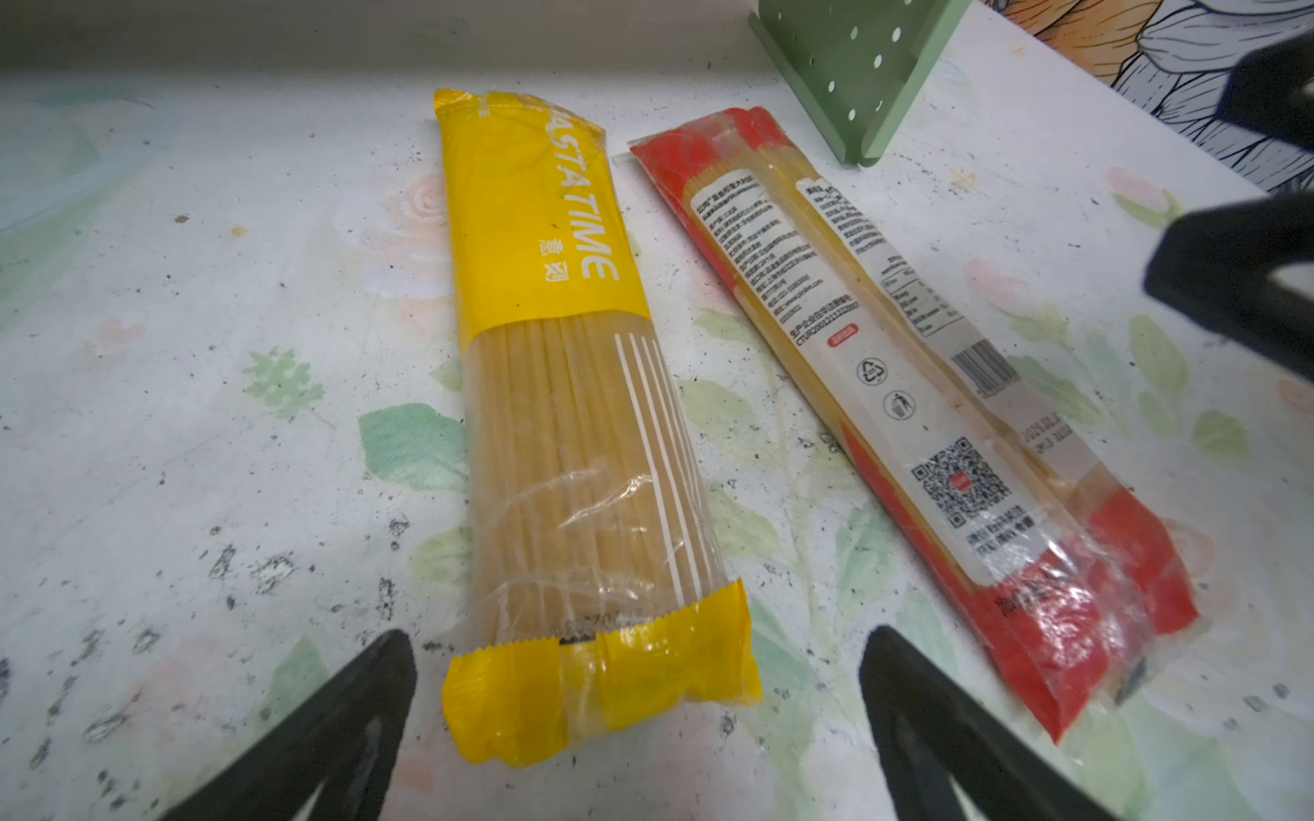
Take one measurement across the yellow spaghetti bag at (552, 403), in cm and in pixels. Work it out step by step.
Physical span: about 25.8 cm
Edges: (501, 94), (607, 731)
Span in the image = sqrt((607 - 501)^2 + (731 - 94)^2) = 646 px
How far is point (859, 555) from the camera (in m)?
0.177
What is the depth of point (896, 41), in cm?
25.5
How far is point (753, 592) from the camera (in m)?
0.166
